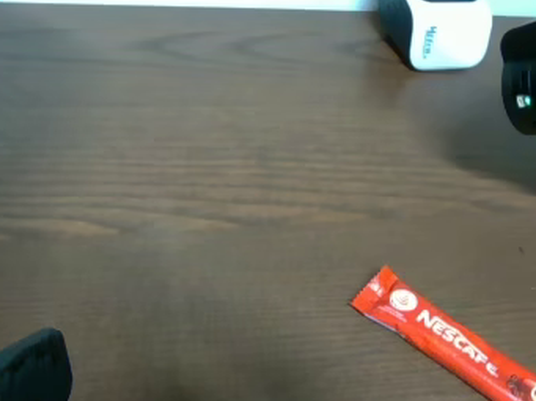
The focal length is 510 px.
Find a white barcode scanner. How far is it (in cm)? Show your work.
Location: (436, 18)
Edge pixels: (379, 8), (488, 8)
Size in pixels = 488 − 379 = 109 px
Real size ≈ 11.3 cm
Depth = focal length × real size / size in pixels = 510 × 11.3 / 109 = 52.9 cm
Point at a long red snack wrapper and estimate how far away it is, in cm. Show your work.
Location: (390, 304)
Edge pixels: (462, 380), (488, 344)
Size in pixels = √((488 − 462)² + (380 − 344)²) = 44 px
Real size ≈ 2.4 cm
Depth = focal length × real size / size in pixels = 510 × 2.4 / 44 = 27.8 cm
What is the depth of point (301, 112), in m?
0.435
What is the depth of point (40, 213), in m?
0.318
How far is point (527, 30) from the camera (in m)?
0.281
